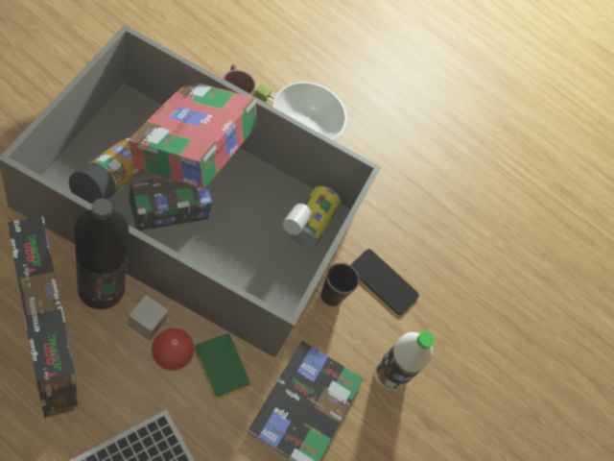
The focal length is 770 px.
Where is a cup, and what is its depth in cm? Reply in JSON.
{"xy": [341, 281], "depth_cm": 156.2}
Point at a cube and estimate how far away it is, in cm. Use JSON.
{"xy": [148, 317], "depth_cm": 140.7}
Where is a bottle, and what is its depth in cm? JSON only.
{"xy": [101, 255], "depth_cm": 125.4}
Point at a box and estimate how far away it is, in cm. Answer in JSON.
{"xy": [194, 133], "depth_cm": 144.5}
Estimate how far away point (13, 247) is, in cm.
125.2
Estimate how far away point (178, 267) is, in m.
1.366
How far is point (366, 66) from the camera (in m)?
1.903
